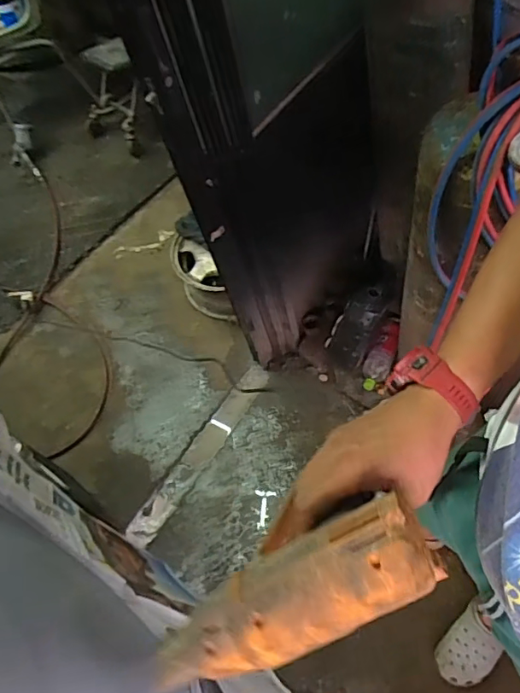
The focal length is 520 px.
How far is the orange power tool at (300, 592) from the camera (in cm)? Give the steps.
Edge pixels: (156, 674), (424, 534)
Physical size parallel to the image plane ≈ 22.0 cm
Size in pixels = √((424 − 156)² + (674 − 534)²) = 302 px
Depth = focal length × physical size ÷ size in pixels = 520 × 22.0 ÷ 302 = 37.9 cm
